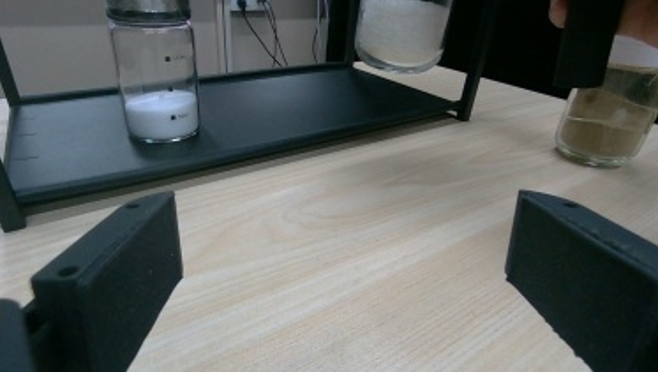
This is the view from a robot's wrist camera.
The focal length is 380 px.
- What is the Euclidean distance between the spot at pixel (302, 311) and the spot at pixel (272, 150), in cm?
= 15.3
- What's the camera depth reading for the spot at pixel (82, 282), in cm?
= 5.9
- From the camera's point of view, which is nearer: the spot at pixel (272, 150) or the spot at pixel (484, 127)?
= spot at pixel (272, 150)
